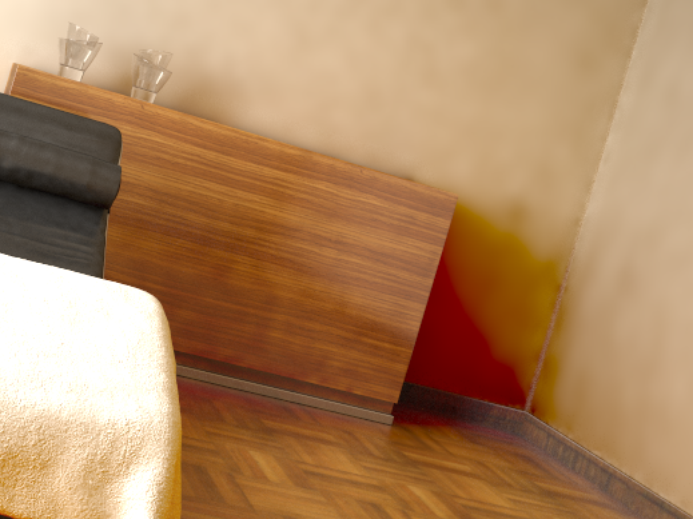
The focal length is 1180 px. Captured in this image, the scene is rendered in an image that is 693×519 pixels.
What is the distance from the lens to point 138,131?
4.01 metres

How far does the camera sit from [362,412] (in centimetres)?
446

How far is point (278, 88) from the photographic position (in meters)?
4.59

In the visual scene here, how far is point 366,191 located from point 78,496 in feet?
8.14

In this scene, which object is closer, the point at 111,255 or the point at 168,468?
the point at 168,468

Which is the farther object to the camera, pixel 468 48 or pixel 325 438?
pixel 468 48

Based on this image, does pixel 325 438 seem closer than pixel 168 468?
No

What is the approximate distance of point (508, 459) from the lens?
4554 mm

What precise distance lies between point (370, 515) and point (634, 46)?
8.74 ft

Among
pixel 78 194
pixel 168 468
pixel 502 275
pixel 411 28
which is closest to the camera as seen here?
pixel 168 468

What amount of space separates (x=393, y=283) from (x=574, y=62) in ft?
4.39

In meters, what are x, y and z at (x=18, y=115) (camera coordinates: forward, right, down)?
(3.32, -0.94, -0.41)

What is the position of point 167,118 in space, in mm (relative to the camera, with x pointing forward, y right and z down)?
(4029, -619, -488)

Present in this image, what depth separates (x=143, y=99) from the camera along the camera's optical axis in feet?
13.5

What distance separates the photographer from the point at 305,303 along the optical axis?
4306mm

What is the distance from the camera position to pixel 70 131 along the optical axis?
3368mm

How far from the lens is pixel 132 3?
4353mm

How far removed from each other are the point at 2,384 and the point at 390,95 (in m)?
3.00

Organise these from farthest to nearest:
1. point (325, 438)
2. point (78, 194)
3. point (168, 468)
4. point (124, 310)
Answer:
point (325, 438) > point (78, 194) > point (124, 310) > point (168, 468)

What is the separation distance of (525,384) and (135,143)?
2.09 meters

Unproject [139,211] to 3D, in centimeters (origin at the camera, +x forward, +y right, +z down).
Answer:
(405, -72, -17)

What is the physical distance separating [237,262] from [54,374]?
7.11ft

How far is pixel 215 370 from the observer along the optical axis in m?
4.27
